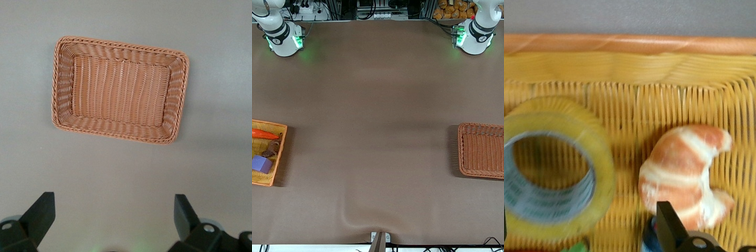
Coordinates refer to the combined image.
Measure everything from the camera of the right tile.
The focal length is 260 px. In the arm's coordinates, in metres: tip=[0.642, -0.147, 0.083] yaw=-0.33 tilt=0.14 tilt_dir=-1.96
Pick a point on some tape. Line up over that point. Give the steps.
Tape: pixel (543, 167)
Where the gripper would land: (586, 152)
Error right in the image ≈ -0.043 m
Error up in the image ≈ -0.015 m
Image right, in the arm's axes = (cos(yaw), sin(yaw)) = (cos(-0.33), sin(-0.33)) = (0.946, -0.324)
Image up, in the arm's axes = (-sin(yaw), cos(yaw)) = (0.324, 0.946)
Move = error right · image right + error up · image up = -0.043 · (0.946, -0.324) + (-0.015) · (0.324, 0.946) = (-0.046, 0.000) m
New position = tip + move = (0.642, -0.147) + (-0.046, 0.000) = (0.596, -0.147) m
Length of the move = √((-0.046)² + 0.000²) = 0.046 m
Lined up before moving (within 0.02 m)? 0.046 ≥ 0.02, so no
